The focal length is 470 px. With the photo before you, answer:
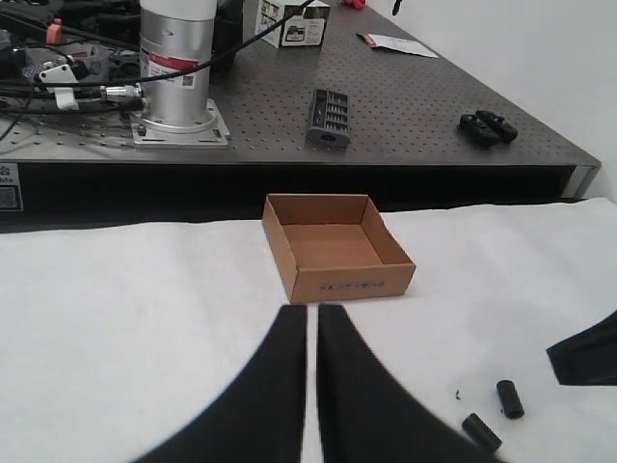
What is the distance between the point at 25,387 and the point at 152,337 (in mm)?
109

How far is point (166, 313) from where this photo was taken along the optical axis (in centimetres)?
48.8

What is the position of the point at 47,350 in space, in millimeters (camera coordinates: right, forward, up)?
(-234, 431, -125)

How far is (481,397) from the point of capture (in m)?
0.480

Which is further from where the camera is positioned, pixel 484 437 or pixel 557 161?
pixel 557 161

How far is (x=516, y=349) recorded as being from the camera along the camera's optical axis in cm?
54.2

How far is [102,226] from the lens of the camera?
0.590 metres

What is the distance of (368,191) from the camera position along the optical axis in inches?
30.02

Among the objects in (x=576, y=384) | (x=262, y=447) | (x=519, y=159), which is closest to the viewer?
(x=262, y=447)

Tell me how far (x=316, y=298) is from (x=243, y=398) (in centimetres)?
47.2

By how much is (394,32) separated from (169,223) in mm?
1135

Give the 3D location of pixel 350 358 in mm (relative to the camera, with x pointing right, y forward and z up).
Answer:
(8, 89, -27)

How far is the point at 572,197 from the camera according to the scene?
3.149 feet

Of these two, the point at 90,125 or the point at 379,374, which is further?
the point at 90,125

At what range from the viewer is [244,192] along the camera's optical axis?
68.1cm

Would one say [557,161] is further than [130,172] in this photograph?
Yes

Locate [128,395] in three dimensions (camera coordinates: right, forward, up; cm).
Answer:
(-15.4, 41.0, -15.8)

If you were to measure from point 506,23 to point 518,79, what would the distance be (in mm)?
139

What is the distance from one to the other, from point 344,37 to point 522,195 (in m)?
0.682

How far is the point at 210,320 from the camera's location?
0.491 m

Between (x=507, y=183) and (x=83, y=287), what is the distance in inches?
28.03

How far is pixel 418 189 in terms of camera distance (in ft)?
2.620

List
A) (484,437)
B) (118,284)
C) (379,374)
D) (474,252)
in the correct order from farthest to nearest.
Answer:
(474,252), (118,284), (484,437), (379,374)
